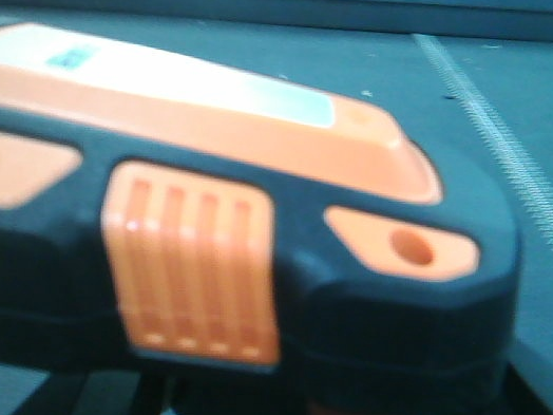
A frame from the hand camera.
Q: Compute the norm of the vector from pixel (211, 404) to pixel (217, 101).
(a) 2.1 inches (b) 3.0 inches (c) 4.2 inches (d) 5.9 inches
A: (a)
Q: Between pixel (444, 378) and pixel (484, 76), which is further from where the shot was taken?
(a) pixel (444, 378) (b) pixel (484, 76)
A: (b)
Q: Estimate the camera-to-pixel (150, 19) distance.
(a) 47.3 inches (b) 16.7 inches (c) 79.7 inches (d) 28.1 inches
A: (d)
